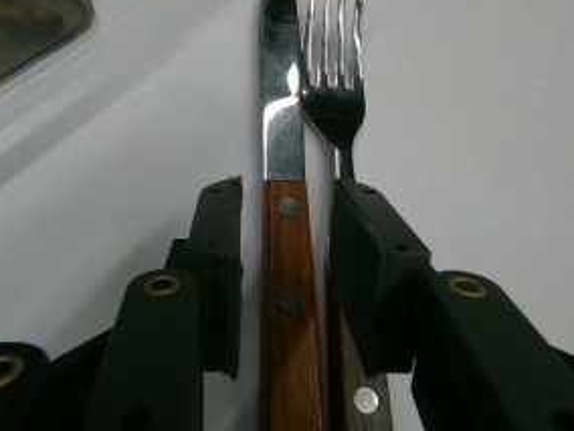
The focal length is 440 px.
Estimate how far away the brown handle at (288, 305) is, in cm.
10.0
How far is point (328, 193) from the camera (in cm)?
13.3
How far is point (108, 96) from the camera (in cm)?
15.0
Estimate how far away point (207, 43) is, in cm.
16.5
